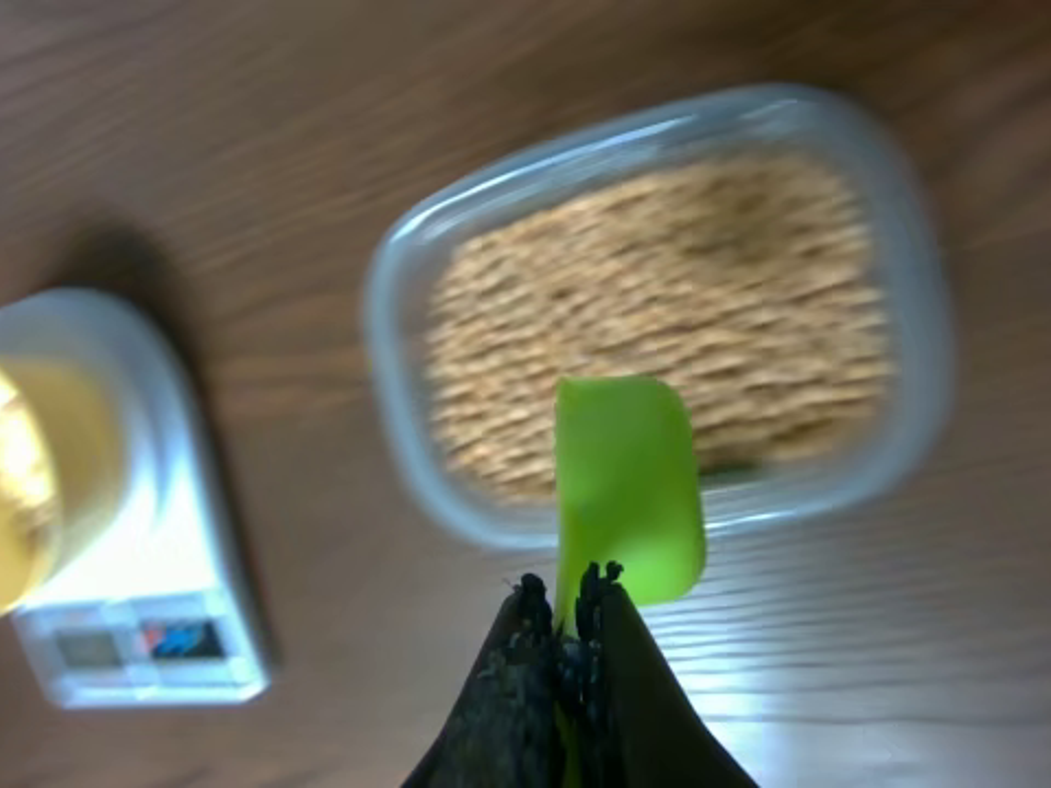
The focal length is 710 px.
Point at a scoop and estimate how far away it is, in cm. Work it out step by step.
Pixel: (627, 462)
Edges: (559, 501), (699, 501)
Span in pixels = 699 - 559 = 140 px
Real span ≈ 2.3 cm
Distance = focal length · real span / span in pixels = 710 · 2.3 / 140 = 11.7 cm
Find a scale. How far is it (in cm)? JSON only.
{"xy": [136, 624], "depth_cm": 37.1}
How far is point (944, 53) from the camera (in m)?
0.23
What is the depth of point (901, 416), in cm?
18.0
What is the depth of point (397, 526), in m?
0.33
